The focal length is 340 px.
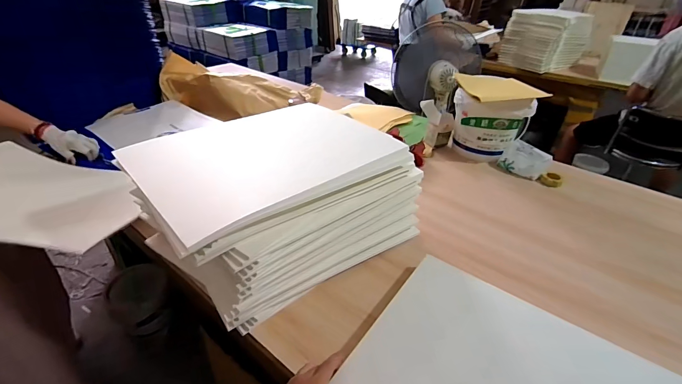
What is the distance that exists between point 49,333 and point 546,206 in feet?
5.24

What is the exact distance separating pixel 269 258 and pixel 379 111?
110.9cm

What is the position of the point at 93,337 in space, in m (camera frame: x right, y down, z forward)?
(-1.124, 0.659, 1.525)

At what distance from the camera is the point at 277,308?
661 millimetres

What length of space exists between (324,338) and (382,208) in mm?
318

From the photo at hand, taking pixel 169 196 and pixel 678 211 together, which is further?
pixel 678 211

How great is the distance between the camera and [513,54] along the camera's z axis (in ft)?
7.71

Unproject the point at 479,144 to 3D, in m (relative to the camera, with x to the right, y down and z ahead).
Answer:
(0.499, -0.172, 1.207)

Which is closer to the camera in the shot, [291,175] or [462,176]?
[291,175]

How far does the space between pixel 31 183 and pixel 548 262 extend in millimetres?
1367

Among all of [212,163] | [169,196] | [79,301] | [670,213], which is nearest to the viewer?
[169,196]

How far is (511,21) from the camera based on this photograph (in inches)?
90.77

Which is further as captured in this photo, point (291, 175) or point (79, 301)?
point (79, 301)

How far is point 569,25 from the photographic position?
214.2cm

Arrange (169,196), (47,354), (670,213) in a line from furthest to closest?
(670,213), (47,354), (169,196)

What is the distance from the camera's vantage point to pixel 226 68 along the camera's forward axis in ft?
7.13

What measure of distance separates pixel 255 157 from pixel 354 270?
36.9 cm

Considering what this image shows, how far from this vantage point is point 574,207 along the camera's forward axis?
3.357ft

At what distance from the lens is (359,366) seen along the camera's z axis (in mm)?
729

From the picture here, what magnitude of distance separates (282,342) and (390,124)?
0.98 metres

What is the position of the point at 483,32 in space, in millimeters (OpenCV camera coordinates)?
(1066, -1198, 2517)

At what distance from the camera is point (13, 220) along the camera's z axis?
0.83 meters

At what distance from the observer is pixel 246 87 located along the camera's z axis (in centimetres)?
138.8
